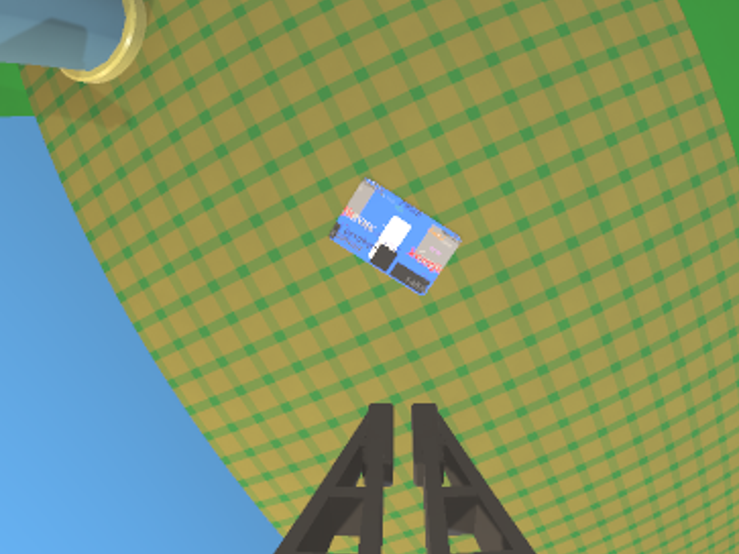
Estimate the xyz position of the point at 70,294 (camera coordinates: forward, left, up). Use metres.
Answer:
(0.657, 0.461, -0.031)

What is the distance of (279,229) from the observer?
368mm

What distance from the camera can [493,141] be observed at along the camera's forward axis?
33.6 cm

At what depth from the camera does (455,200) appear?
35.1cm

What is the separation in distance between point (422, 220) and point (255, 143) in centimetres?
13.8

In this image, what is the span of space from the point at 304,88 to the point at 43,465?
53.5 centimetres

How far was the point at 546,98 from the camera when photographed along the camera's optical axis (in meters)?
0.32

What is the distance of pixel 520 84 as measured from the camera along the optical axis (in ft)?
1.06

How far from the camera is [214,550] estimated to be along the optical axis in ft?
2.27

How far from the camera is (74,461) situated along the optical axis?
1.749ft

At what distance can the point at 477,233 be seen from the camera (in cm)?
35.6

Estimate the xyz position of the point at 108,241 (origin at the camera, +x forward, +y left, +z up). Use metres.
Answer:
(0.384, 0.227, 0.028)
